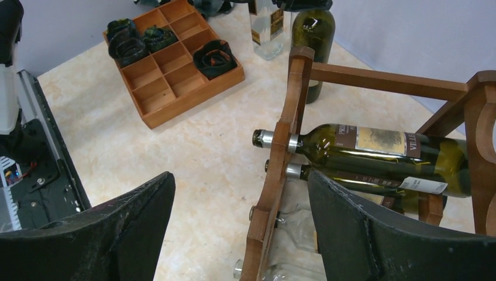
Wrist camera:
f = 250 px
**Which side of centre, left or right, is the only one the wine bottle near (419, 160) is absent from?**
left

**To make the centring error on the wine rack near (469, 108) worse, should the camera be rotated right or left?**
left

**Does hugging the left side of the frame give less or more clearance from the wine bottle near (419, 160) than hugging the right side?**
more

